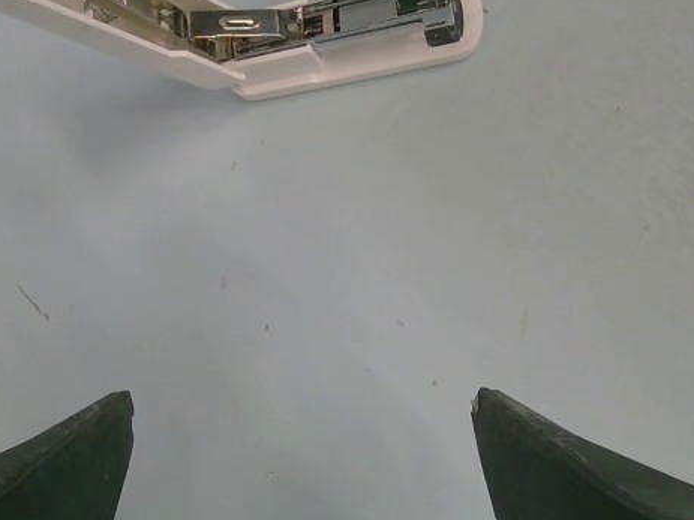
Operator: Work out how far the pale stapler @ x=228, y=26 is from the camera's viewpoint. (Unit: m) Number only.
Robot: 0.218
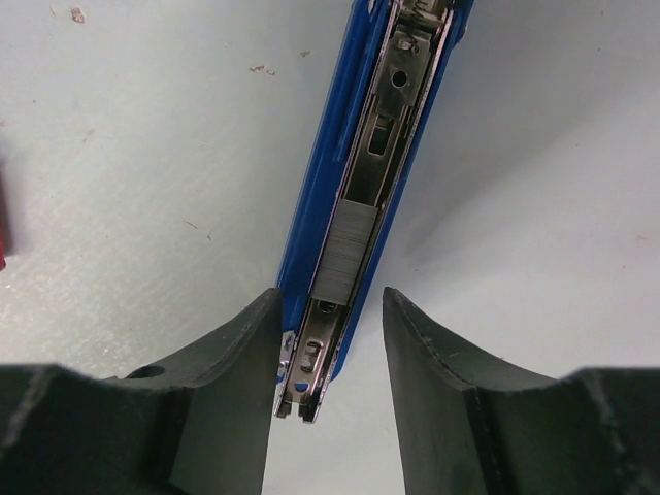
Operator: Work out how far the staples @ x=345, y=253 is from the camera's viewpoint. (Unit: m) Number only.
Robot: 0.130
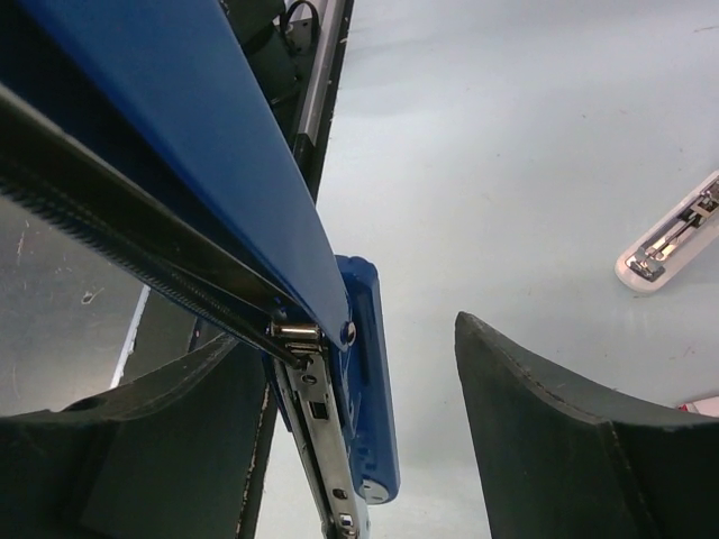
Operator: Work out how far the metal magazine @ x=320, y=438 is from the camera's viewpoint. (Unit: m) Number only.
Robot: 0.130
